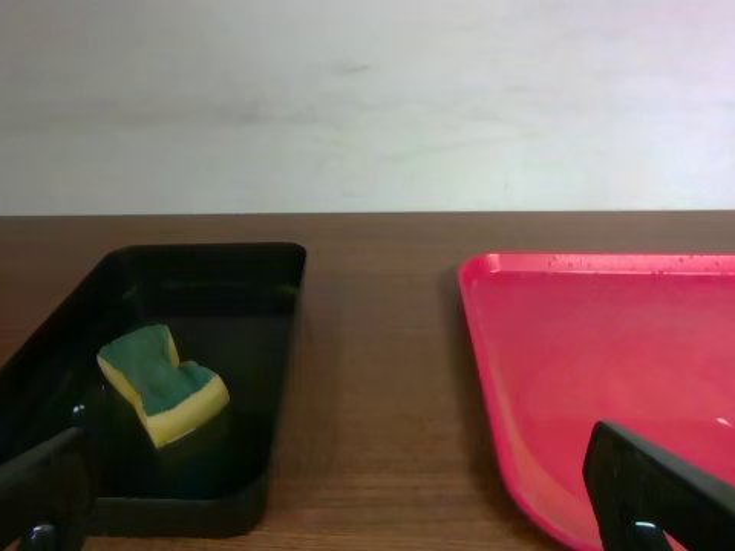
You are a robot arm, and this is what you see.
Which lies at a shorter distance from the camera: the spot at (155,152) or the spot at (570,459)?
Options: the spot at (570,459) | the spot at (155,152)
the spot at (570,459)

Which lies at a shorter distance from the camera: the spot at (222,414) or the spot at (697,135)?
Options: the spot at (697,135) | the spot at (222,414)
the spot at (222,414)

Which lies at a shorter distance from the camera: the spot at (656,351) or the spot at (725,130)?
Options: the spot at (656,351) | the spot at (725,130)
the spot at (656,351)

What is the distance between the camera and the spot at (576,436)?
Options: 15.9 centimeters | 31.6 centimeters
31.6 centimeters

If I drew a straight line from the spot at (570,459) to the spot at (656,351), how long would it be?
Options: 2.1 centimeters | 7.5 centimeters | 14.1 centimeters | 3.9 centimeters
14.1 centimeters

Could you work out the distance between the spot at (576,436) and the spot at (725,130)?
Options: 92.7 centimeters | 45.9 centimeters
45.9 centimeters

